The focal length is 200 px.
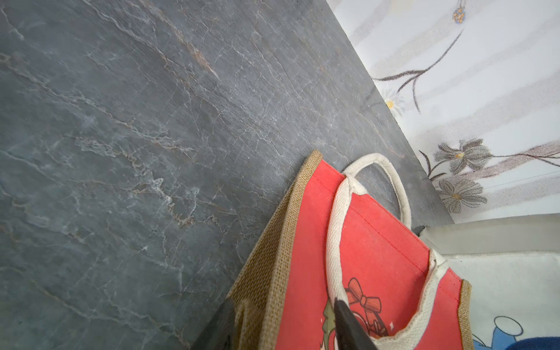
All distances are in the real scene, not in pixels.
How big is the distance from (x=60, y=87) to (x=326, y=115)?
9.31 inches

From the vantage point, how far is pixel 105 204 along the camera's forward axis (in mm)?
109

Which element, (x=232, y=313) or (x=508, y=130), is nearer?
(x=232, y=313)

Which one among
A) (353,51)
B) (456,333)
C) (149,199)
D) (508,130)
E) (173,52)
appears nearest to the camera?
(149,199)

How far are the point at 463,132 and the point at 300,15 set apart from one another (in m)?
0.42

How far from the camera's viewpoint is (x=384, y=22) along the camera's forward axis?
0.41m

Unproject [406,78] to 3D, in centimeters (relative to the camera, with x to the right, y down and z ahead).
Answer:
(27.1, -19.9, 43.9)

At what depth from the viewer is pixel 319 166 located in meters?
0.21

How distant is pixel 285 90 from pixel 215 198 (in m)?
0.14

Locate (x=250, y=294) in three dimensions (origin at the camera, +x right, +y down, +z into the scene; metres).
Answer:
(-0.022, 0.073, 0.125)

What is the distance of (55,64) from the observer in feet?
0.36

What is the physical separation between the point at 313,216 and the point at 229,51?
0.542ft

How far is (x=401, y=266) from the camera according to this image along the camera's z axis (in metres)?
0.23

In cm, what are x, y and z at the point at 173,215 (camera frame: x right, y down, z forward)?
(-7.3, 2.6, 12.7)

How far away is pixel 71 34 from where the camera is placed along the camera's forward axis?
117 mm

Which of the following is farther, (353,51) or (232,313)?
(353,51)

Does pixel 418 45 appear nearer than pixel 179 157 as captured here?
No

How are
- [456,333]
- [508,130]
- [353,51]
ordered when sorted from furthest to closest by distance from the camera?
[508,130] → [353,51] → [456,333]

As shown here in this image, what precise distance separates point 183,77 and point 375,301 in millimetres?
248

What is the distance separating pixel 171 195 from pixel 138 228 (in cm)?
2.5

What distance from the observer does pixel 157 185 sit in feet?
0.41

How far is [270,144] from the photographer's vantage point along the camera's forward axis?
19.0cm

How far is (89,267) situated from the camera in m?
0.10
